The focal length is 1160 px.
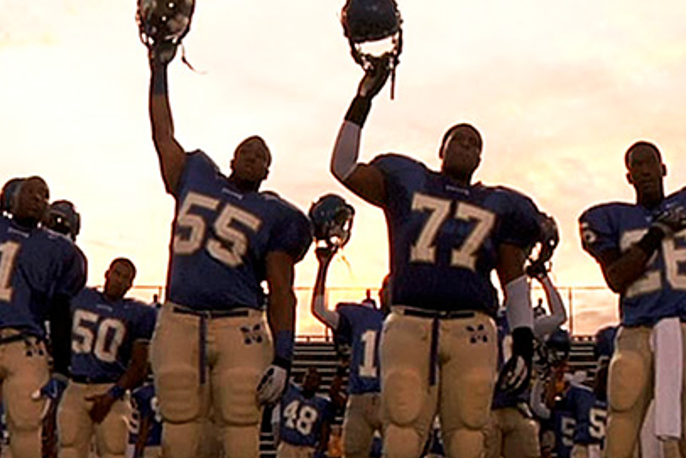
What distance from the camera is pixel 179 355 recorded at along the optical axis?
5.69 meters

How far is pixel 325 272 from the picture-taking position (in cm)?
779

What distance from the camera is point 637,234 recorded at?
636cm

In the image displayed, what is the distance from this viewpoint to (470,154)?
19.3 ft

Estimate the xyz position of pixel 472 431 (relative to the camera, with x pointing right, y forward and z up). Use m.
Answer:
(0.63, 5.62, -0.98)

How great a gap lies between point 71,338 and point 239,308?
2.13 meters

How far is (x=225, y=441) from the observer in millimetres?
5730

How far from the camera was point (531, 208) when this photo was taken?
5.84 m

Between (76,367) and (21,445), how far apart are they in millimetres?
1832

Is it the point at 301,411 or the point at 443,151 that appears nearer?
the point at 443,151

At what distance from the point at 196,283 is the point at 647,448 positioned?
2644 millimetres

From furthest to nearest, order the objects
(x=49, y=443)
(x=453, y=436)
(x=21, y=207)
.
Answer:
1. (x=49, y=443)
2. (x=21, y=207)
3. (x=453, y=436)

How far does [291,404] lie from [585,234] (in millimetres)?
6331

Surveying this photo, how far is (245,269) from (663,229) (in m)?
2.16

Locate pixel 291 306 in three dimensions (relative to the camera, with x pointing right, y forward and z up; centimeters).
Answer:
(-26, 589, -39)

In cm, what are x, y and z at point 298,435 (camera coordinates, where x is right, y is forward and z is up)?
(-47, 1217, -216)

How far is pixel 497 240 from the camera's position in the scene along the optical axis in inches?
228

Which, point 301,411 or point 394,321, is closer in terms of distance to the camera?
point 394,321

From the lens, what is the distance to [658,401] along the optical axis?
598 cm

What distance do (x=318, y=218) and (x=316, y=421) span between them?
4.72 meters

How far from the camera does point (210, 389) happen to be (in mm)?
5772

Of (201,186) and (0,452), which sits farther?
(0,452)

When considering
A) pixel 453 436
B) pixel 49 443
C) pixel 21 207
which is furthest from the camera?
pixel 49 443
